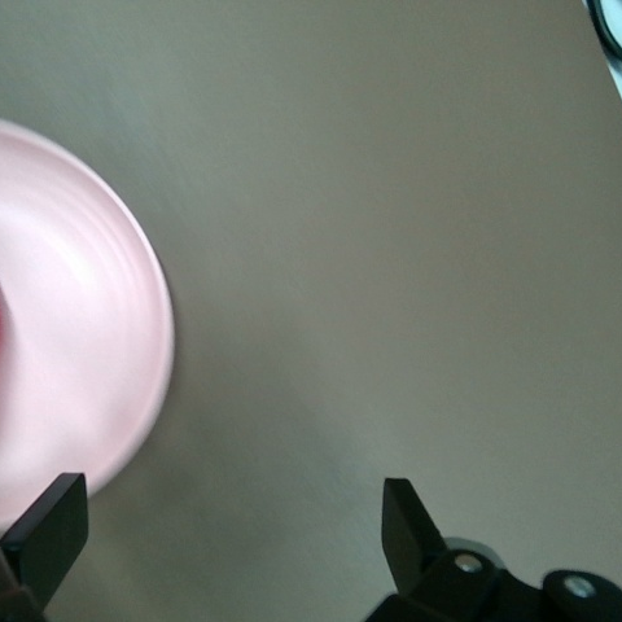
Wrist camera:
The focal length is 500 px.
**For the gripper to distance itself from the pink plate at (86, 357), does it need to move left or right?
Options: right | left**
right

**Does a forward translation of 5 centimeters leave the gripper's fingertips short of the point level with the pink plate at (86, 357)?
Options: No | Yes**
Yes

